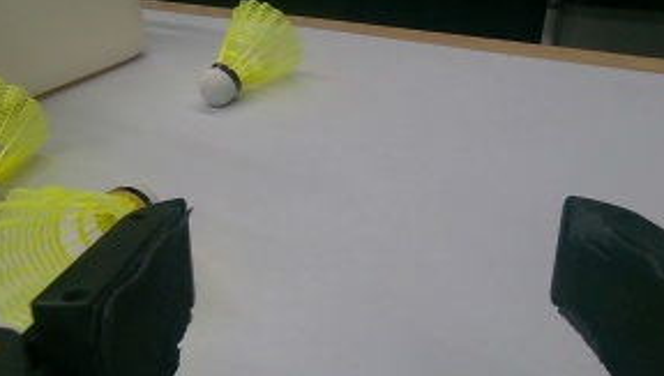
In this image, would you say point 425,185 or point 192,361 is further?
point 425,185

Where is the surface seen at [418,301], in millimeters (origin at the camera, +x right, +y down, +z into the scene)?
(35, 45, 200)

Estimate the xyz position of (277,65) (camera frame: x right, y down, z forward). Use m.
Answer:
(-0.042, -0.094, 0.389)

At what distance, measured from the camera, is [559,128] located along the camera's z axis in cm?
32.0

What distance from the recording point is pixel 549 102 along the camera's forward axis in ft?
1.150

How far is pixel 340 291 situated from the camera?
0.680ft

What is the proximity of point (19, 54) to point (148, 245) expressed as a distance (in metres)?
0.369

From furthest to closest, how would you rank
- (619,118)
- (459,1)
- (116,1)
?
(459,1) → (116,1) → (619,118)

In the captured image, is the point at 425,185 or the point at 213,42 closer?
the point at 425,185

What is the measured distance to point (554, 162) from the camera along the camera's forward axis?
28.5 centimetres

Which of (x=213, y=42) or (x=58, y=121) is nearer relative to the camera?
(x=58, y=121)

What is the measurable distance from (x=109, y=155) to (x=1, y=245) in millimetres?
135

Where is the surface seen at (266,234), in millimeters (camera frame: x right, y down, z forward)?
(-31, 22, 241)

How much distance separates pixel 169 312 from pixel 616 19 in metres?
1.754

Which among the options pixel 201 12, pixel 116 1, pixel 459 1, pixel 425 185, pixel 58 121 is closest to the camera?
pixel 425 185

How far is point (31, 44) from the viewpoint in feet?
1.221

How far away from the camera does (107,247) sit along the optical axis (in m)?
0.075

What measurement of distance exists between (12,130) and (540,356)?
29.1 centimetres

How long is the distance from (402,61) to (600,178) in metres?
0.213

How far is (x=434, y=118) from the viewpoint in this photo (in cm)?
33.8

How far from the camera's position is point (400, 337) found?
0.185m

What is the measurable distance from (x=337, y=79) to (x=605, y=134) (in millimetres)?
197

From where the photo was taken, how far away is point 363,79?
40.1cm
